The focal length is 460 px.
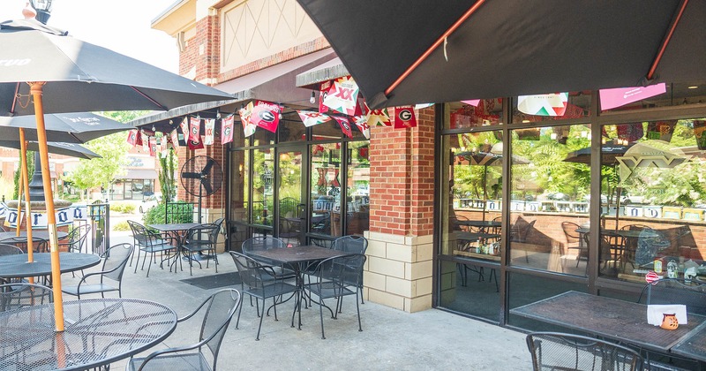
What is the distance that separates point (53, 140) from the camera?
19.5 ft

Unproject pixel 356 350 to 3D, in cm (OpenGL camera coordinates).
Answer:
(4, -166, -466)

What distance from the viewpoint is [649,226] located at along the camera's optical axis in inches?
182

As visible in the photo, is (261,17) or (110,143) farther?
(110,143)

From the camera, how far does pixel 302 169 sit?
8.63m

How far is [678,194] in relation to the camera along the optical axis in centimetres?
444

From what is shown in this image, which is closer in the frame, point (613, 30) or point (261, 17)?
point (613, 30)

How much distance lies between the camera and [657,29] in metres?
2.06

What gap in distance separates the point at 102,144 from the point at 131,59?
25533mm

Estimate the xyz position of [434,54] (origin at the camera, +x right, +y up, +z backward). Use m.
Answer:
(0.42, 0.67, -2.36)

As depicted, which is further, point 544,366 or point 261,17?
point 261,17

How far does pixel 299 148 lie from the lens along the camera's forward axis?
873 centimetres

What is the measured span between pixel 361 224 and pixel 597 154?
12.4ft

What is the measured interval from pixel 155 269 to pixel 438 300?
5.39 metres

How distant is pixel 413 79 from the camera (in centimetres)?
253

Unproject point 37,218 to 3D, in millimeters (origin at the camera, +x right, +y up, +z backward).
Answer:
(-5473, -574, -8039)

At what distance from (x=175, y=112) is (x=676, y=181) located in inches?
297

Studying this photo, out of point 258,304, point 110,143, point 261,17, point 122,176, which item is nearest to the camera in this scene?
point 258,304

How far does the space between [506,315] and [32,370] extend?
4.68 meters

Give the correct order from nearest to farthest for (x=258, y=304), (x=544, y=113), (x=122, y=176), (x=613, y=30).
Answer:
(x=613, y=30) < (x=544, y=113) < (x=258, y=304) < (x=122, y=176)

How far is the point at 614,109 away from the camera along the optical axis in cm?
464

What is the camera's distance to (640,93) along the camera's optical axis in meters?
3.72

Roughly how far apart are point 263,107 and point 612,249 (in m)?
4.64
